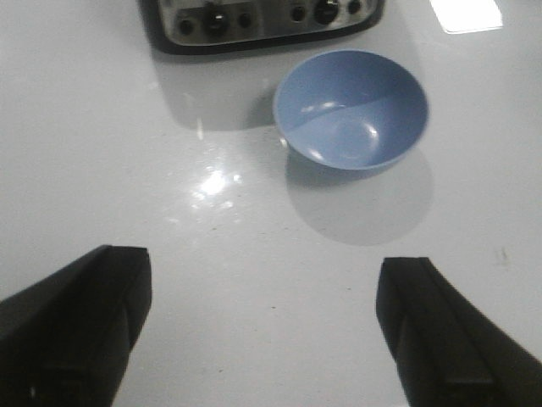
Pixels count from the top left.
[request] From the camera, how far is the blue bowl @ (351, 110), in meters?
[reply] The blue bowl @ (351, 110) sits about 0.426 meters away.
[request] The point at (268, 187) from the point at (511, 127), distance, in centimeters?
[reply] Around 24.9 centimeters, point to point.
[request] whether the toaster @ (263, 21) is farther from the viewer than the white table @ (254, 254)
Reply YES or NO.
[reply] YES.
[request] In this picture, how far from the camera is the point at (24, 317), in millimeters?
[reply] Around 75 millimeters.
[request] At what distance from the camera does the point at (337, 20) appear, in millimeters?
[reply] 446 millimeters from the camera.
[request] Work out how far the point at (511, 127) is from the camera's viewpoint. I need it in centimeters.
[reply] Estimated at 41.5 centimeters.
